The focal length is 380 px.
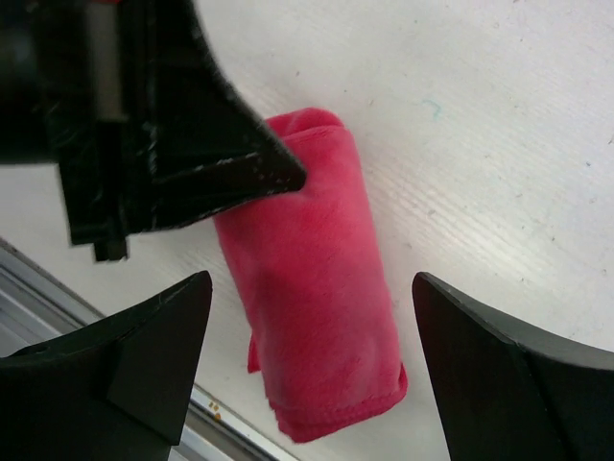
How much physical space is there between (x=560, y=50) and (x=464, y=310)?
0.205 m

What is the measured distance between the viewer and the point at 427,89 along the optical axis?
0.751 ft

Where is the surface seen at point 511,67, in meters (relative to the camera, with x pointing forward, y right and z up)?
(0.224, 0.118, 0.101)

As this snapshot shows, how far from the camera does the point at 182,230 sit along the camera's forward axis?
9.56 inches

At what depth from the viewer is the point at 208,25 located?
0.798 ft

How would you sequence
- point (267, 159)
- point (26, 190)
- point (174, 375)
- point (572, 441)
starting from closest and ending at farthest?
point (572, 441) → point (174, 375) → point (267, 159) → point (26, 190)

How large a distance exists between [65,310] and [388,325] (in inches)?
8.43

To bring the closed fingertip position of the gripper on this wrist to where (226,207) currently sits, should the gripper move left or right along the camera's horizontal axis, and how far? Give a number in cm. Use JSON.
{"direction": "left", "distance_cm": 3.7}

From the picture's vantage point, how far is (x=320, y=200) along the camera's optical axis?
18.1 centimetres

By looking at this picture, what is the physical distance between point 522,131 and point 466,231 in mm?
69

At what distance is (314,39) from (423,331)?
190mm

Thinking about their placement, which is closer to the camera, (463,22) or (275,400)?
(275,400)

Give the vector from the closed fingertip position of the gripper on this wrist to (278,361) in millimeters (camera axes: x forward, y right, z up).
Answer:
(16, -14, -37)

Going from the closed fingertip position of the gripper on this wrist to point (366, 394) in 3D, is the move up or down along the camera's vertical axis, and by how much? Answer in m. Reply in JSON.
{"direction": "down", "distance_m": 0.051}

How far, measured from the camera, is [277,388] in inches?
6.50

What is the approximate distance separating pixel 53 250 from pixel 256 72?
18.1 centimetres

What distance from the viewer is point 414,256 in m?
0.229

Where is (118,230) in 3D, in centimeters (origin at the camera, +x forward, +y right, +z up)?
(11.9, -6.2, 0.2)

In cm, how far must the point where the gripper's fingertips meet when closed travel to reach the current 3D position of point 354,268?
3.4

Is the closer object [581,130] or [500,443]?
[500,443]

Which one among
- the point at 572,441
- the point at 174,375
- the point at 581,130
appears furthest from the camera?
the point at 581,130

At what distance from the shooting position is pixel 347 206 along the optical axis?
18.4 centimetres

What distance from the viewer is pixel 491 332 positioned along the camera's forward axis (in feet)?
0.290

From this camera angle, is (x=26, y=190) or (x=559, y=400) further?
(x=26, y=190)

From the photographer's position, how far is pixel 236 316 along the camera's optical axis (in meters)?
0.239

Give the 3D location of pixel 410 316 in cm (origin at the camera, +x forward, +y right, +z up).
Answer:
(22.9, 5.8, -4.8)

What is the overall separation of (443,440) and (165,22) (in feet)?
0.820
